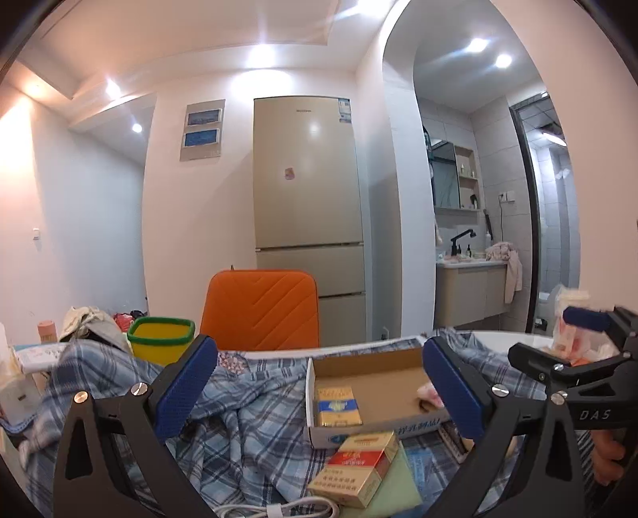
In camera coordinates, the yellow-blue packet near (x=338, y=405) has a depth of 29.2 centimeters.
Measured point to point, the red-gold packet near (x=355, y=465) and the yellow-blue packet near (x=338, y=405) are 12.7 centimeters apart.
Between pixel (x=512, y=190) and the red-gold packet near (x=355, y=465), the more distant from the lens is pixel (x=512, y=190).
